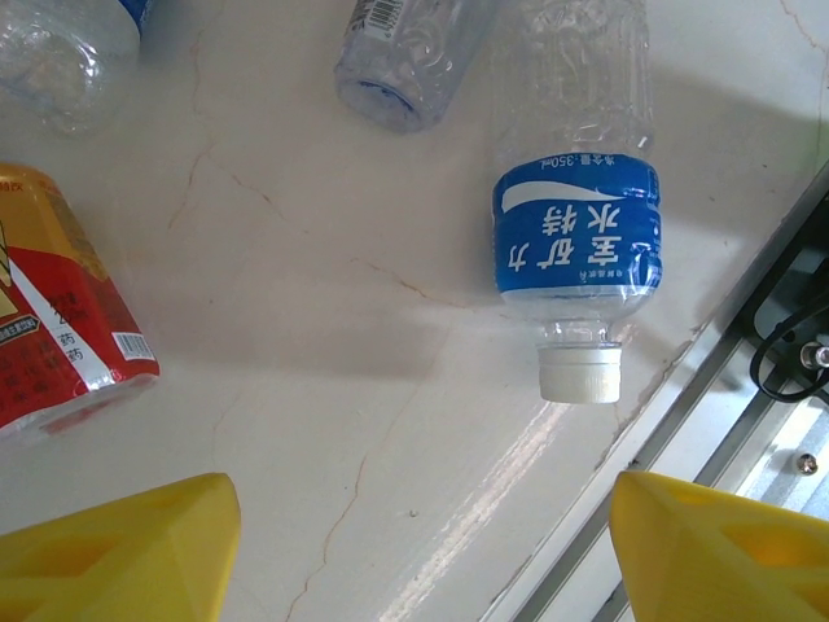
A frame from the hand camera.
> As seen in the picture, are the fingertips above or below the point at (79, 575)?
above
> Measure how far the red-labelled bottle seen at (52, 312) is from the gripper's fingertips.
5.7 in
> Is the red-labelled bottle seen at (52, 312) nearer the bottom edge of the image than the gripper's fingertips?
no
